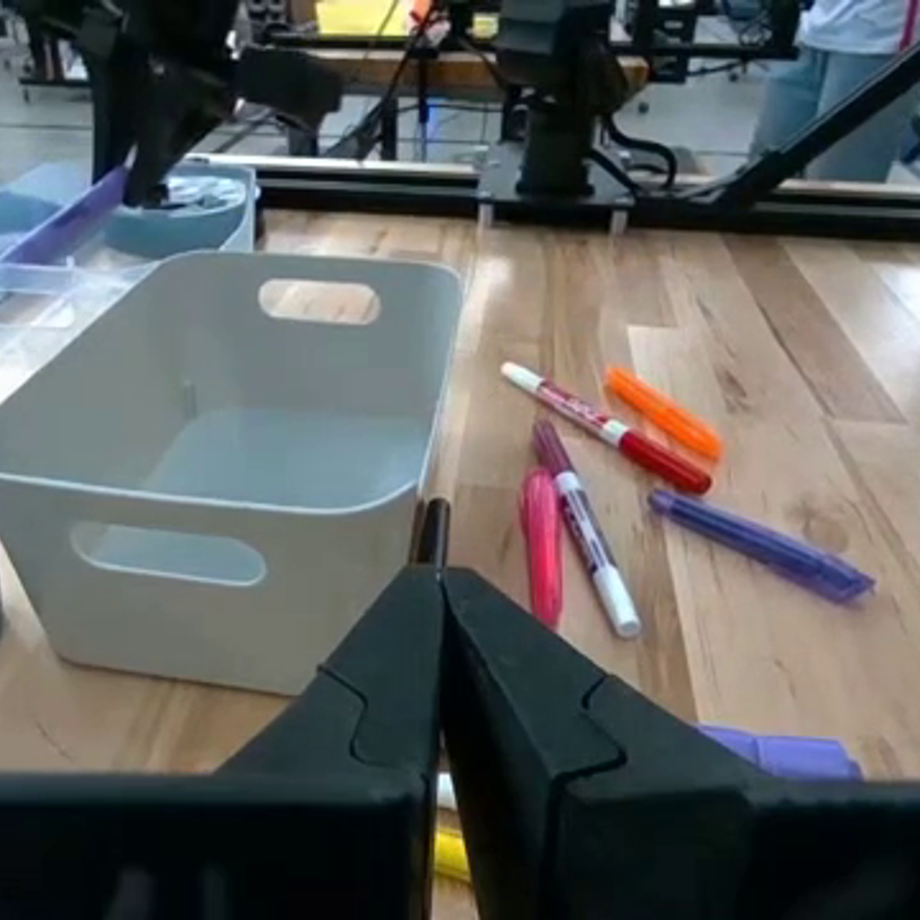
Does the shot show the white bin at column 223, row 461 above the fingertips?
yes
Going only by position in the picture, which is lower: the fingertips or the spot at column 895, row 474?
the fingertips
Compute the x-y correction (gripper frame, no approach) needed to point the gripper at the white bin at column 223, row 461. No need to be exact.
9 cm to the left, then 8 cm down
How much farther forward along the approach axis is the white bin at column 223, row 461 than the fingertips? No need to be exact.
29 cm
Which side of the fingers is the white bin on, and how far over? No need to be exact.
9 cm to the left
